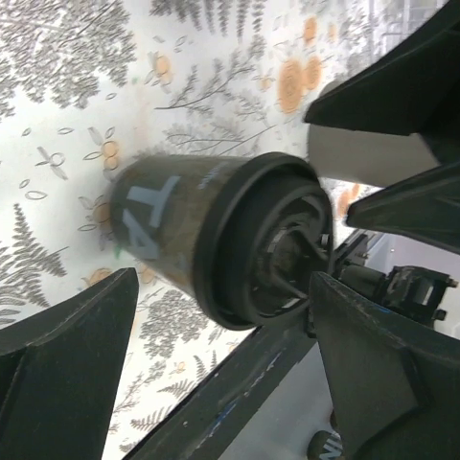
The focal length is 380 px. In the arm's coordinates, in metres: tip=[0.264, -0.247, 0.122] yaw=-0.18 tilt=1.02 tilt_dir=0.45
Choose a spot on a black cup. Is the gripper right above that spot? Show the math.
Black cup: pixel (236, 230)
Going straight down, the gripper lands at: (205, 272)
Error right in the image ≈ 0.011 m
Error up in the image ≈ 0.016 m
Image right, in the arm's axes = (cos(yaw), sin(yaw)) = (cos(-0.18), sin(-0.18)) = (0.984, -0.179)
Image up, in the arm's axes = (-sin(yaw), cos(yaw)) = (0.179, 0.984)
Move = error right · image right + error up · image up = 0.011 · (0.984, -0.179) + 0.016 · (0.179, 0.984) = (0.014, 0.014) m
Goal = tip + move = (0.264, -0.247) + (0.014, 0.014) = (0.278, -0.233) m
Distance to move = √(0.014² + 0.014²) = 0.01980 m
Lined up (within 0.02 m)? 0.01980 < 0.02, so yes
